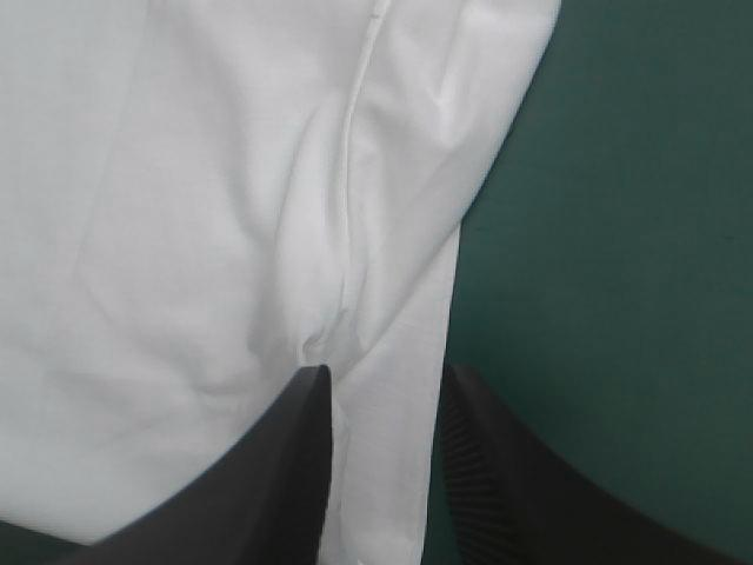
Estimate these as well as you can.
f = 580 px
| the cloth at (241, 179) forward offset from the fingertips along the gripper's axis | 12.4 cm |
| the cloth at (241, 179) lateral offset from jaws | left by 5.5 cm |
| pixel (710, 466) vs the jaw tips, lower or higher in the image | lower |
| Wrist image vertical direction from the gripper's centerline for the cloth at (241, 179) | up |
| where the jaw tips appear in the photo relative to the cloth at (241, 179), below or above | below |
